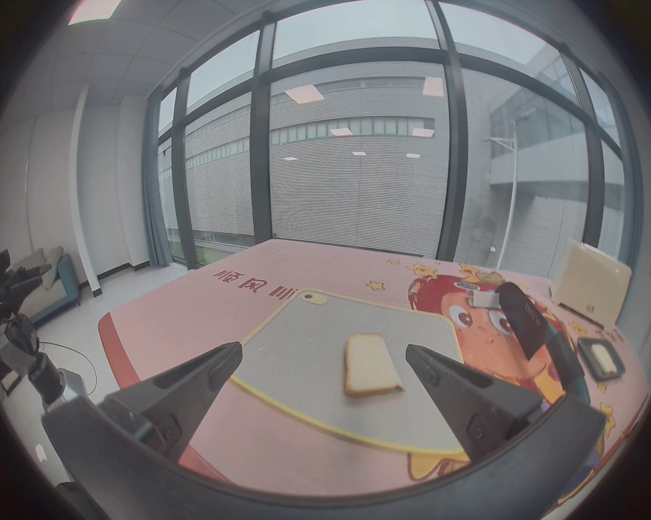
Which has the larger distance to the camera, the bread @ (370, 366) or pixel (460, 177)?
Pixel (460, 177).

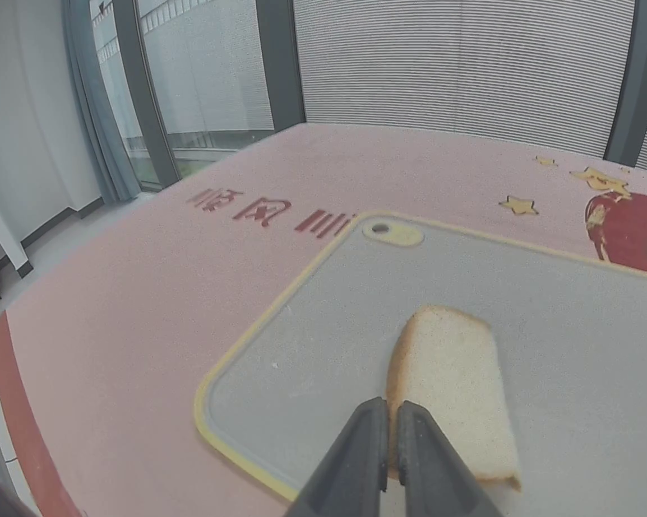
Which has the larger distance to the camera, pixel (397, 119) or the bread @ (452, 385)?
Pixel (397, 119).

